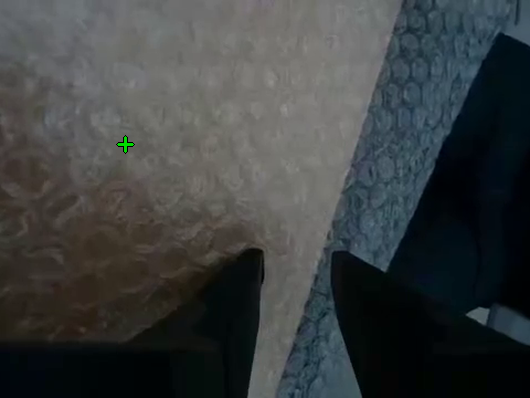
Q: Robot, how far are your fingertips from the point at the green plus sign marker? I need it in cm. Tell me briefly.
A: Something like 6.0 cm.
